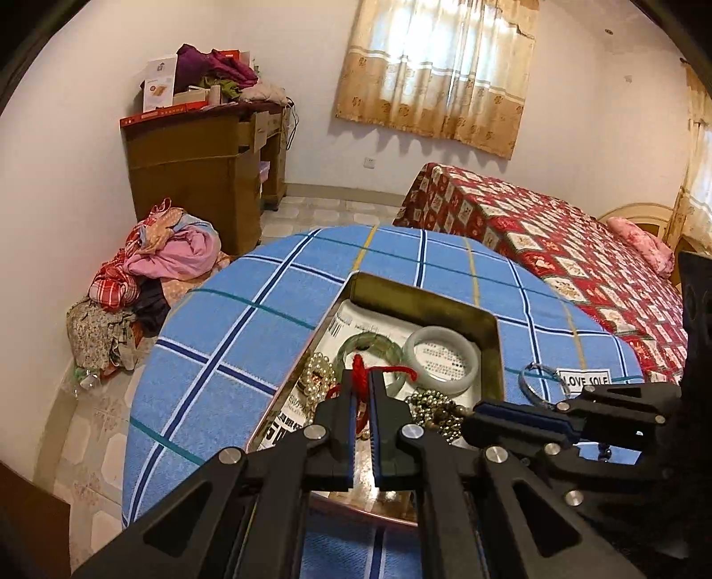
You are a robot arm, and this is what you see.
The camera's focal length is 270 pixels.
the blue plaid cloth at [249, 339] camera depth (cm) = 22.3
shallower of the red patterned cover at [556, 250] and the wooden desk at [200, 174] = red patterned cover
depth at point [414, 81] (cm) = 146.0
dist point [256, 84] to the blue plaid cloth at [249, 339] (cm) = 154.8
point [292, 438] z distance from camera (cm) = 7.6
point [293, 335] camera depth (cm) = 23.8
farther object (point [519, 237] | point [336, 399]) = point [519, 237]
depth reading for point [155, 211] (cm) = 84.3
